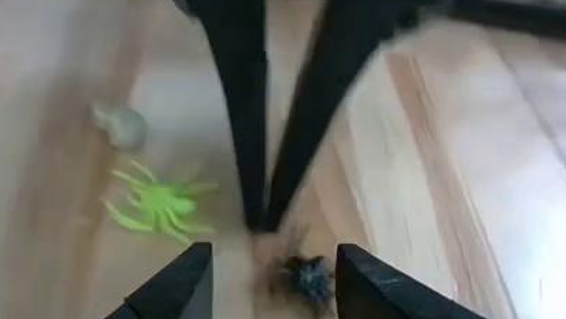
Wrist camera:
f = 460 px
[INFO] camera depth of point x=408, y=182: 17.8 centimeters
[INFO] farther from viewpoint point x=148, y=44 vs point x=212, y=160: point x=148, y=44
[INFO] farther from lens, point x=6, y=32 or point x=242, y=32: point x=6, y=32
[INFO] camera-to-point x=518, y=220 distance: 17.9 centimeters
[INFO] point x=393, y=201 depth value: 16.8 centimeters
[INFO] point x=393, y=201 ↔ point x=212, y=160 distance: 6.6 centimeters
